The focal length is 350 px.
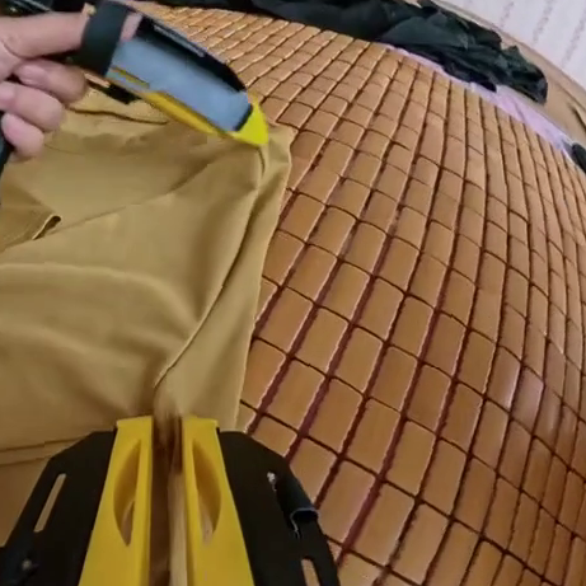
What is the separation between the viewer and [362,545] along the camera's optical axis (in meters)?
0.151

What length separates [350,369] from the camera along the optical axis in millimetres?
201

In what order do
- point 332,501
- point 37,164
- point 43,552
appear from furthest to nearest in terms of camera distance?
point 37,164 > point 332,501 > point 43,552

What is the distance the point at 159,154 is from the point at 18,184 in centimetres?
11.4

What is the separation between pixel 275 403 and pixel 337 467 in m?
0.046

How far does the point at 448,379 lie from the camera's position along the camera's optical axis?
21.3 cm

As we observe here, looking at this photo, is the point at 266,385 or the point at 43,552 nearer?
the point at 43,552

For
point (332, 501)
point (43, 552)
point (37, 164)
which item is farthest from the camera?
point (37, 164)

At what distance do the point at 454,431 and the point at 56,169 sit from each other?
33.3 cm

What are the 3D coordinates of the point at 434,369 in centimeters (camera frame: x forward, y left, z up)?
(21.4, -8.7, -4.0)

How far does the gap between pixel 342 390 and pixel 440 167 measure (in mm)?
251

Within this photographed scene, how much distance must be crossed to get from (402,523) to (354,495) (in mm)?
32

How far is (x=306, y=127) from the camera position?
1.050 ft

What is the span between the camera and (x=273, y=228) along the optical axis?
0.232 m

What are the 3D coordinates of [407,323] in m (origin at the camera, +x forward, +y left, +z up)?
(0.227, -0.071, -0.015)

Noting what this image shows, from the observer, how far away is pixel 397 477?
0.570 feet

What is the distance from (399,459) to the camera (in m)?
0.179

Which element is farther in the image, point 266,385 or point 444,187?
point 444,187

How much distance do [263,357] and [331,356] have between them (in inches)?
1.51

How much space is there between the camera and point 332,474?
16.7cm

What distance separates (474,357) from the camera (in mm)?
226

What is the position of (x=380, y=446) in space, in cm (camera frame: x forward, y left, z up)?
(18.1, -5.1, -7.7)

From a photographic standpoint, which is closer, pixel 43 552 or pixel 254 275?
pixel 43 552
